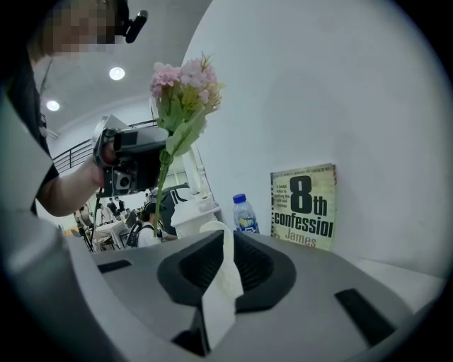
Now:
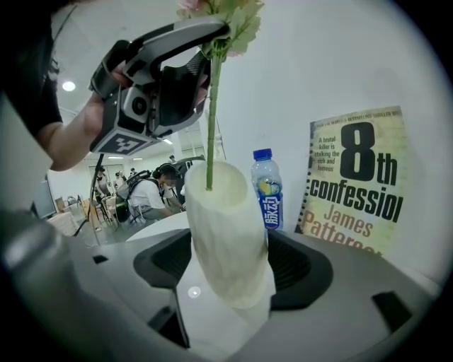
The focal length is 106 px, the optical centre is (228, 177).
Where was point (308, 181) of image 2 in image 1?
[272, 213]
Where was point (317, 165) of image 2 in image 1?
[276, 203]
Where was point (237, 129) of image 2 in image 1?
[218, 165]
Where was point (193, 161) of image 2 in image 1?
[178, 190]
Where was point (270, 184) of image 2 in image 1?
[246, 220]
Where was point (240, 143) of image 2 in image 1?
[222, 177]
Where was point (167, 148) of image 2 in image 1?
hidden
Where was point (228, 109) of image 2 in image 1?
[209, 146]
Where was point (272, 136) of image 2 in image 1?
[246, 176]
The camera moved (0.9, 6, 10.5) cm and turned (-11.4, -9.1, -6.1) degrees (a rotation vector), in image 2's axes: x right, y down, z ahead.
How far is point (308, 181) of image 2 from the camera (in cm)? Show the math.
Same point in image 1: (272, 213)
Lens distortion: too large to triangulate
Depth by eye ≈ 18.6 cm
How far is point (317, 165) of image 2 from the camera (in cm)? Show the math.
Same point in image 1: (276, 203)
Lens distortion: too large to triangulate
Depth by eye ≈ 16.7 cm
